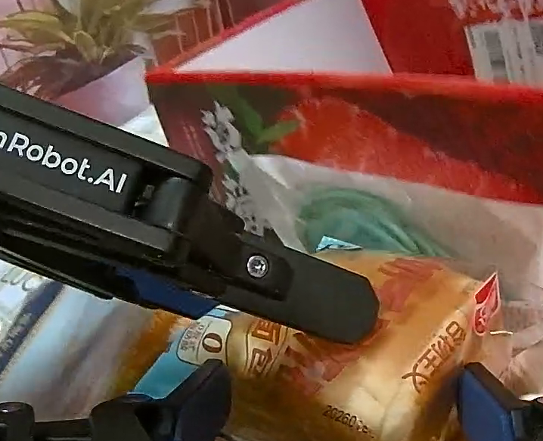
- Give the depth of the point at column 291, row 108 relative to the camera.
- 10.1 inches or so.
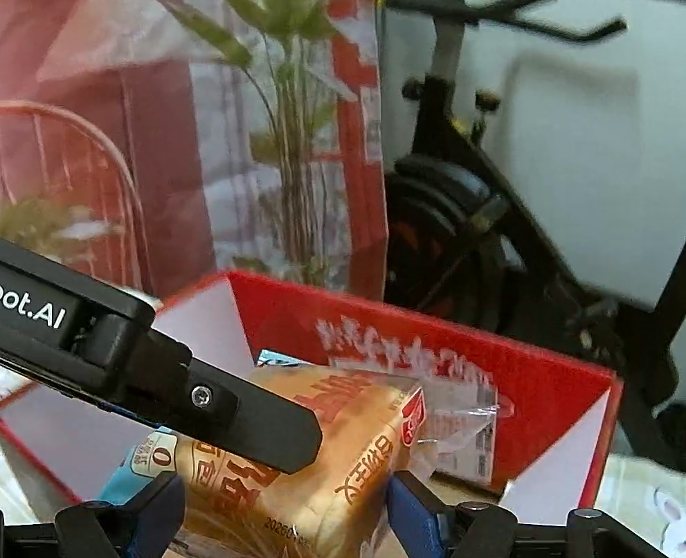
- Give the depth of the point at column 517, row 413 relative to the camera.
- 12.1 inches or so.
